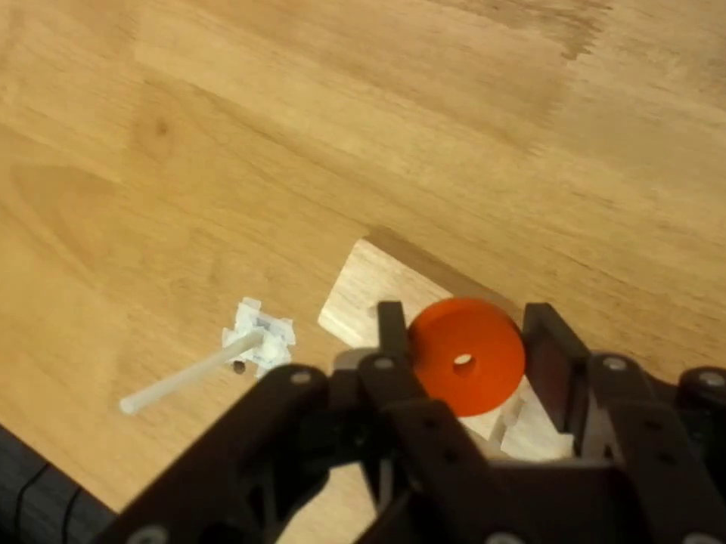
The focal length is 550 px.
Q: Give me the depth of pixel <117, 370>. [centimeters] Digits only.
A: 37.6
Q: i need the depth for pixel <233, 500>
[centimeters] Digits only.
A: 8.6
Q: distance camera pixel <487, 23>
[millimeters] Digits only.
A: 260
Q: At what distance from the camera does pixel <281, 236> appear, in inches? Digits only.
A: 12.4
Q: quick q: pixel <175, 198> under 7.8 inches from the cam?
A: No
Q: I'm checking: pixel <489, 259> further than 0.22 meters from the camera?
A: Yes
